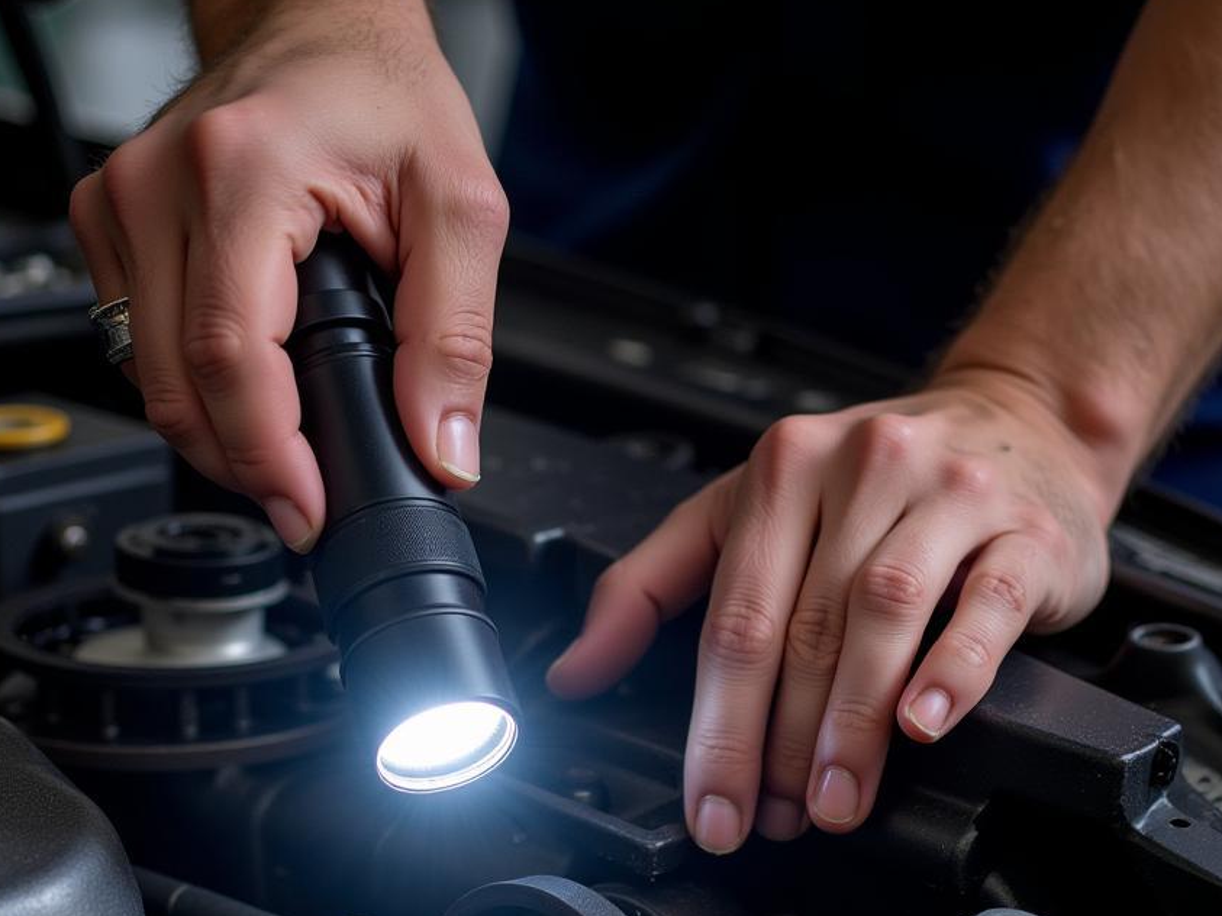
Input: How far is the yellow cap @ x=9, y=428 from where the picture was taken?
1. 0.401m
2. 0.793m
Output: 2
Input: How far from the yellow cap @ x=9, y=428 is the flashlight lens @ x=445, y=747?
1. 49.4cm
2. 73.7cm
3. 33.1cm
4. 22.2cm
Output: 4
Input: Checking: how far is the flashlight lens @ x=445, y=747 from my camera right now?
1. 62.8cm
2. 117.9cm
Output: 1
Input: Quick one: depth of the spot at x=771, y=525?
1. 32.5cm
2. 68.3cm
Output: 2
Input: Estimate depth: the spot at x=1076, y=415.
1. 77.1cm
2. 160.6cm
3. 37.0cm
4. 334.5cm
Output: 1
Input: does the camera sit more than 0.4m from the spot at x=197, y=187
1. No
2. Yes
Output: 2
